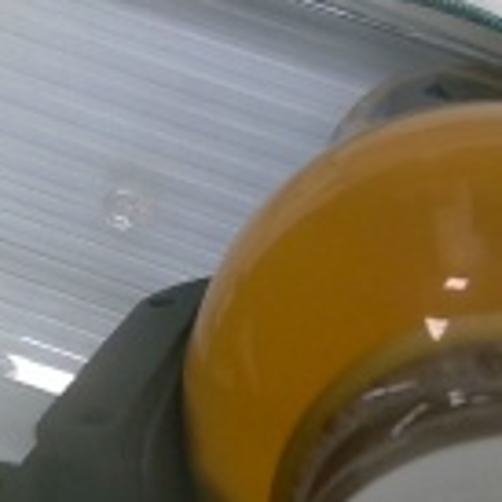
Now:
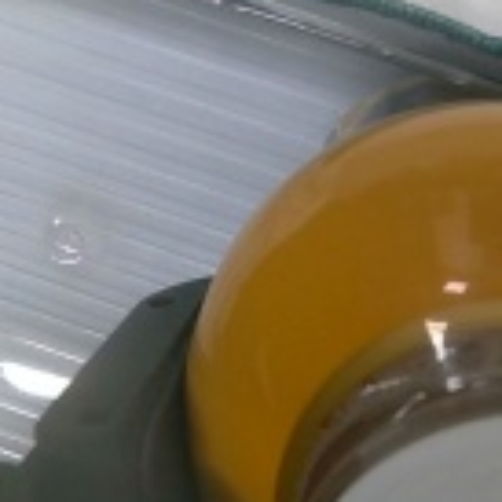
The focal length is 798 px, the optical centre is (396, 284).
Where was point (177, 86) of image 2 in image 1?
[223, 74]
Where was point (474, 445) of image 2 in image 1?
moved
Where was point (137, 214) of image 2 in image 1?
[185, 186]
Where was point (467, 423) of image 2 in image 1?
moved
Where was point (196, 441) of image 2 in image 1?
on the gripper
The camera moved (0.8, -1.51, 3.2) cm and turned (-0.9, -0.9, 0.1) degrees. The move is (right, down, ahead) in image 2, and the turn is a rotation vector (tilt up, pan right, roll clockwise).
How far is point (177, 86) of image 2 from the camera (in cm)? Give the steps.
In image 1: (223, 74)
Lens distortion: small
Without the rotation = (223, 74) rotated by (0.9, 0.9, -0.1) degrees = (235, 62)
Parallax in x = 235 - 177 = 58 px
Pixels from centre = 235 - 396 = -161 px
Depth = (focal length * move right - pixels from centre * move ahead) / parallax = (798 * 0.8 - (-161) * 3.2) / 58 = (638.4 - (-515.2)) / 58 = 1153.6 / 58 = 19.9 cm
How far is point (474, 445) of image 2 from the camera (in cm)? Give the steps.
In image 1: it moved, so can't triangulate
Depth ≈ 6.2 cm
